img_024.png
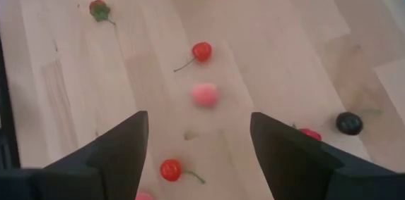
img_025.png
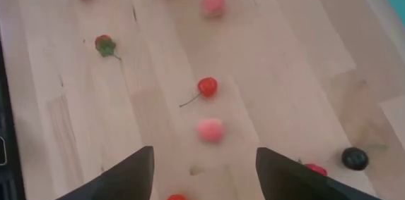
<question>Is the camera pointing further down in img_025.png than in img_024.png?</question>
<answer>no</answer>
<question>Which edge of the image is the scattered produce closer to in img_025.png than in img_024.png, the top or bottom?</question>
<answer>bottom</answer>
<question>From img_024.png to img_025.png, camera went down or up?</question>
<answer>up</answer>
